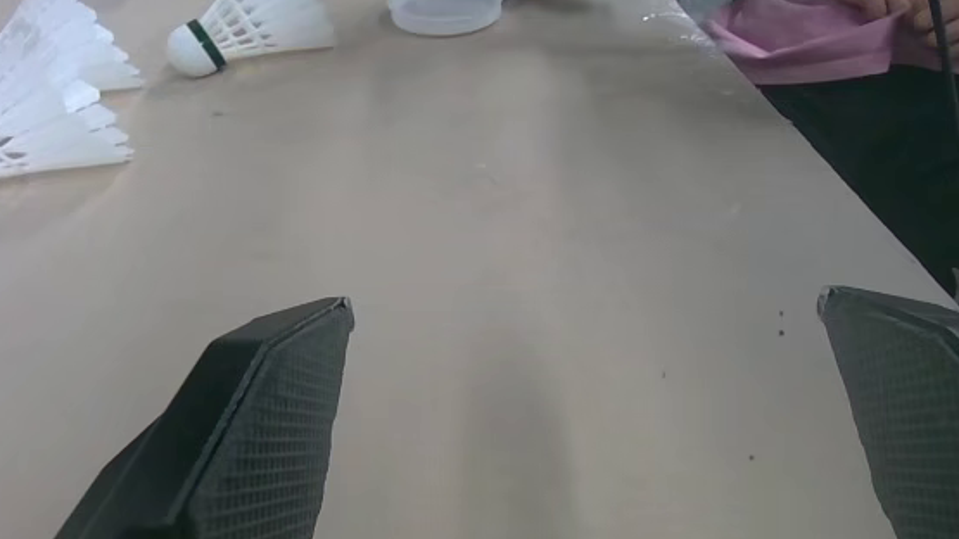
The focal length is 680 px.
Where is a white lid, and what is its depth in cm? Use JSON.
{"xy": [444, 6], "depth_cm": 39.8}
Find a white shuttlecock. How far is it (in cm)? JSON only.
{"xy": [83, 49], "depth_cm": 32.6}
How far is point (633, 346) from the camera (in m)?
0.192
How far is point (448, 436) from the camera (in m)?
0.170
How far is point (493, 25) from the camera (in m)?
0.397
